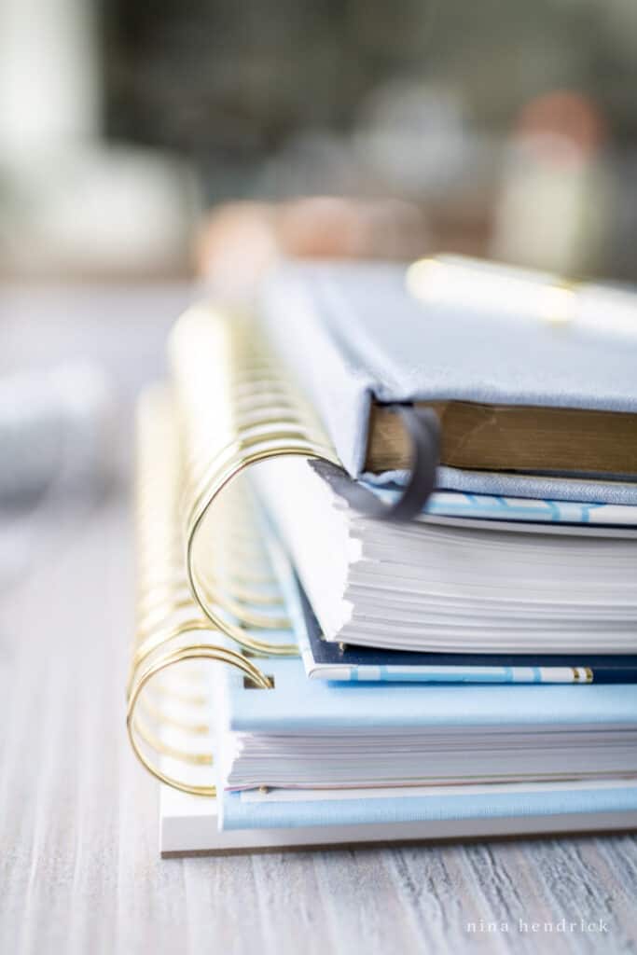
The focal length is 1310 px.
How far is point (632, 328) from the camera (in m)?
0.340
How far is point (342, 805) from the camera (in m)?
0.275
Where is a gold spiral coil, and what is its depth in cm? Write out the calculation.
Pixel: (169, 619)
Edge pixels: (152, 390), (184, 791)
Apparent span = √((184 - 152)² + (791 - 390)²) = 402 px
Real span ≈ 9.5 cm
Depth = focal length × real span / apparent span = 1310 × 9.5 / 402 = 31.0 cm
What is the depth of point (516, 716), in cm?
27.2
